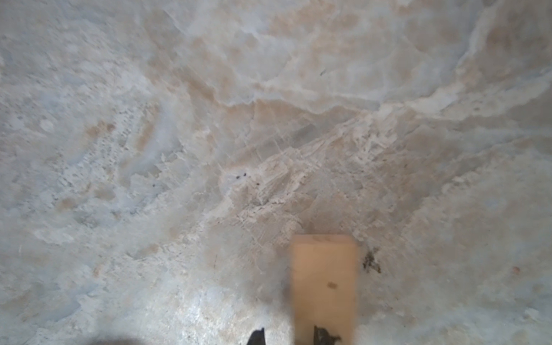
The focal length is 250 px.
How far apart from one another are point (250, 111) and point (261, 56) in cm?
2.1

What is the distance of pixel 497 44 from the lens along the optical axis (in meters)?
0.101

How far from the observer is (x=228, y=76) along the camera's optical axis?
0.108m

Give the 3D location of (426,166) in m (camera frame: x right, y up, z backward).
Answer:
(0.064, 0.002, -0.103)

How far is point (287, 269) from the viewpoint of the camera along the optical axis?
0.107m

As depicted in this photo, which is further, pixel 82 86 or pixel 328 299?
pixel 82 86

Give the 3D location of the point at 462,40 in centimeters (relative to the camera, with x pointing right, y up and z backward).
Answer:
(7.5, 4.9, -10.2)

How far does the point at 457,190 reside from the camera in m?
0.103

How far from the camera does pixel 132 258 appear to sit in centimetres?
11.2

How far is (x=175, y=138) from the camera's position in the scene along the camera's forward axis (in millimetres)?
110

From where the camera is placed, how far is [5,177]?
11.5cm

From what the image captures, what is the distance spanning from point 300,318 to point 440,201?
0.075 meters

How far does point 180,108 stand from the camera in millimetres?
109

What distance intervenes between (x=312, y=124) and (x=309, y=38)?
0.032m

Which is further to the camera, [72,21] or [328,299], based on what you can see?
[72,21]

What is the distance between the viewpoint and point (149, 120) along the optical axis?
4.35 inches

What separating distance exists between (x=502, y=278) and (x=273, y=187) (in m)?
0.110

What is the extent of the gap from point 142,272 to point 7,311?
0.220 ft

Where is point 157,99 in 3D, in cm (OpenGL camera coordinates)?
(-4.9, 2.7, -11.0)

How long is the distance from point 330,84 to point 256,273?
0.268ft
